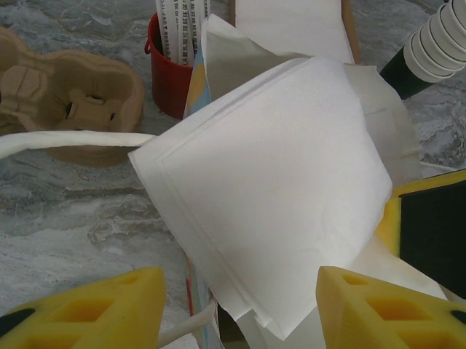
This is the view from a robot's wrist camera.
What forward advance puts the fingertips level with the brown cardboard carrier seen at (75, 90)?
Projected onto the approach axis, the distance from the fingertips to the brown cardboard carrier seen at (75, 90) comes to 0.259 m.
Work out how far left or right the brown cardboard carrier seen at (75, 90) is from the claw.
With respect to the gripper tips, the lateral displacement of the brown cardboard carrier seen at (75, 90) is 0.186 m left.
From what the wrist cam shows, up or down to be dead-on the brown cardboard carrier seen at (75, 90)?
In the camera picture, the jaws need to travel toward the brown cardboard carrier seen at (75, 90) by going up.
